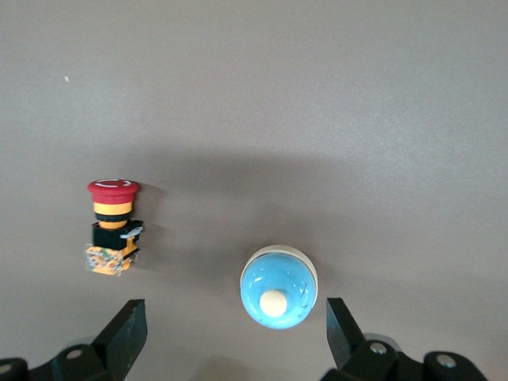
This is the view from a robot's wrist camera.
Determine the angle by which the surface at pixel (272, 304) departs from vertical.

74°

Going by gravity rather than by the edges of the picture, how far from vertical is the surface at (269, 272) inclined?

52°

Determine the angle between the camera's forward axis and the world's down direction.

13°

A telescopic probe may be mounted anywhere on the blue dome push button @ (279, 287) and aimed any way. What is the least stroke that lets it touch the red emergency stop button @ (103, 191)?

4.3 inches

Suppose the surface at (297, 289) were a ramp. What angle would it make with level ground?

29°

